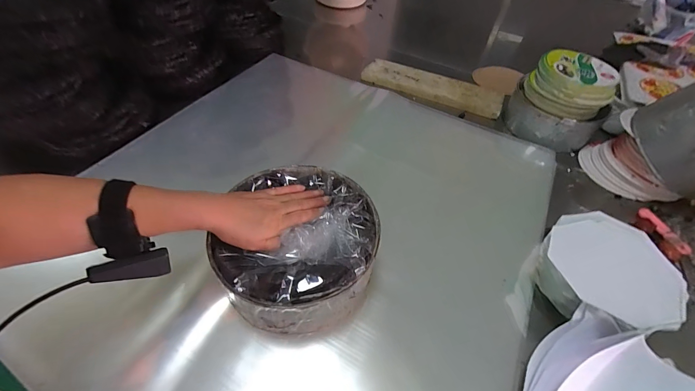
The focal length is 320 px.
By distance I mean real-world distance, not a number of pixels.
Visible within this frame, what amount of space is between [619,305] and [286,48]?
0.85 m

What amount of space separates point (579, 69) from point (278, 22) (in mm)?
690

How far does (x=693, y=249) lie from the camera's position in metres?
0.52

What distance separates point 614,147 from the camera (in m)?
0.64

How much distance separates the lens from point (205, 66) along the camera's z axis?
69.4 centimetres

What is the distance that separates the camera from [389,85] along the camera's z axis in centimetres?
78.3

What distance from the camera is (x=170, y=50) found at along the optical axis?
0.62 m

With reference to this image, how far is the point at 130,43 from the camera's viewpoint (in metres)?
0.58

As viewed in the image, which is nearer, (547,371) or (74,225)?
(74,225)

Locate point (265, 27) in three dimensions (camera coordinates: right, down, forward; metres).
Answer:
(-0.204, -0.415, 0.790)

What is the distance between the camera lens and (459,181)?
0.68m

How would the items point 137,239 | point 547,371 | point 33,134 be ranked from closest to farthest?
point 137,239, point 547,371, point 33,134

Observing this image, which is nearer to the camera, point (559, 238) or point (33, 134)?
point (559, 238)

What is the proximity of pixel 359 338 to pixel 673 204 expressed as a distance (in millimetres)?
634

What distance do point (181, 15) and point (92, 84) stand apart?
20.5 centimetres

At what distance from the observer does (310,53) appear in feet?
3.72

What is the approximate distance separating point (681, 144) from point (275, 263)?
652 mm

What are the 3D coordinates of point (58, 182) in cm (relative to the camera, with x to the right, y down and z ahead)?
(-25.9, -1.1, 28.7)

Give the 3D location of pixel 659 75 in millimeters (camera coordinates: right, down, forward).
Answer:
(844, -324, 862)

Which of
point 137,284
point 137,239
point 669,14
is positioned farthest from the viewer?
point 669,14

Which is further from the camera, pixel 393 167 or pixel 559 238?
pixel 393 167

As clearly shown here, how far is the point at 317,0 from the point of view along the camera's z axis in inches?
42.19

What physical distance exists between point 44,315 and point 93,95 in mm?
359
